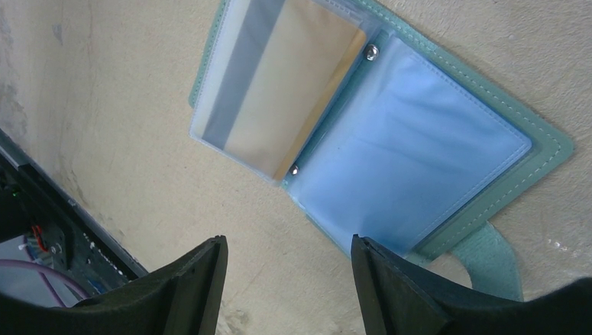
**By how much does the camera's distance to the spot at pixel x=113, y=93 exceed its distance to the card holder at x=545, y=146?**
14.5 centimeters.

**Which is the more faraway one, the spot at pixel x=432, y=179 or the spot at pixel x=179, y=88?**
The spot at pixel x=179, y=88.

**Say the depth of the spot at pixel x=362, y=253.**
12.6 centimeters.

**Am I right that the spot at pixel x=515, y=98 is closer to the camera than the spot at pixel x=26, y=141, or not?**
Yes.

